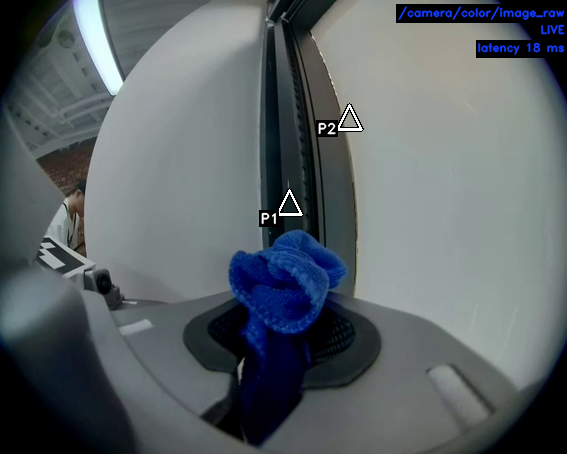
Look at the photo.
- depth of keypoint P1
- 0.135m.
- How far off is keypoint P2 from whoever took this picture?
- 0.143m.
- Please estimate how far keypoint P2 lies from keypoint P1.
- 0.151m.
